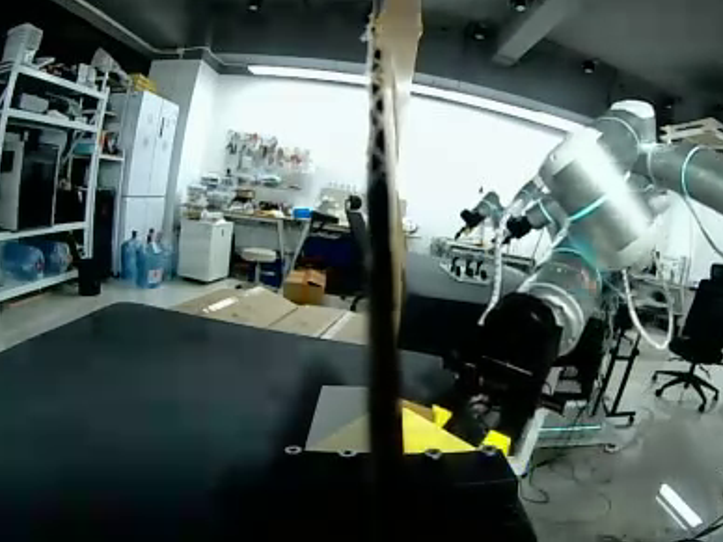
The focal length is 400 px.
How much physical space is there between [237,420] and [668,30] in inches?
172.66

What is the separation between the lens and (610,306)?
1659 millimetres

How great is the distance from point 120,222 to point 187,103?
1.753m

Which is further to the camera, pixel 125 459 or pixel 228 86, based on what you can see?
pixel 228 86

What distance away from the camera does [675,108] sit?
3.720m

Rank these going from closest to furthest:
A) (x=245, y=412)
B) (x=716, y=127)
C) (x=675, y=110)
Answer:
1. (x=245, y=412)
2. (x=716, y=127)
3. (x=675, y=110)

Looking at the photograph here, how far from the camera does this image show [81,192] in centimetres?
284.2

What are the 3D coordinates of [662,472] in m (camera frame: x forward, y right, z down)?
(1.391, 1.533, 1.058)

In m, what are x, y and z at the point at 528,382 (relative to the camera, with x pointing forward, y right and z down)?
(0.334, 0.154, 0.105)

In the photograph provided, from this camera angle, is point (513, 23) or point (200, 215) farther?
point (200, 215)

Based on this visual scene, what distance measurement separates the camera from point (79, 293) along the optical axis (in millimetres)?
2750

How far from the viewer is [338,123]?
188.80 inches

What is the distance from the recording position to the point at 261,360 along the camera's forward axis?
0.575m

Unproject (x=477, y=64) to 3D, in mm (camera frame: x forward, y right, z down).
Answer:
(4078, 1346, -2474)

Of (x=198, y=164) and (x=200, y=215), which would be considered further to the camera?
(x=198, y=164)

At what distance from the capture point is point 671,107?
3.793 m

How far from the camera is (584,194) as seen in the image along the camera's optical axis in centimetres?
41.0

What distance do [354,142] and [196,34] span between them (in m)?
2.604

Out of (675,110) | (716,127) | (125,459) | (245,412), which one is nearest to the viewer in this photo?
(125,459)

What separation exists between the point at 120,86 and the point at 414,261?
11.603 ft

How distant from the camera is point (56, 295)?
101.88 inches

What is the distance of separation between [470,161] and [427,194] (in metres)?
0.734

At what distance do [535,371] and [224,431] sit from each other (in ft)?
1.063
